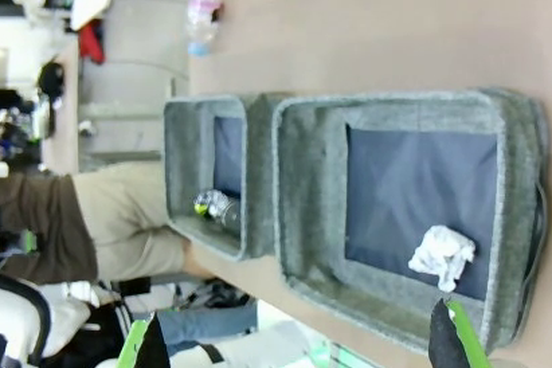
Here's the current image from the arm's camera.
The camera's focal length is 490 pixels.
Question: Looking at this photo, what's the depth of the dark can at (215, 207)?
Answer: ~78.2 cm

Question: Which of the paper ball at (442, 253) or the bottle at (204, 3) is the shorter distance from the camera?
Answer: The paper ball

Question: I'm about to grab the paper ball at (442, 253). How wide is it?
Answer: ~4.9 cm

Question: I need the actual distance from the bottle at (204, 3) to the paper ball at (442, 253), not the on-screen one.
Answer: ~58.4 cm

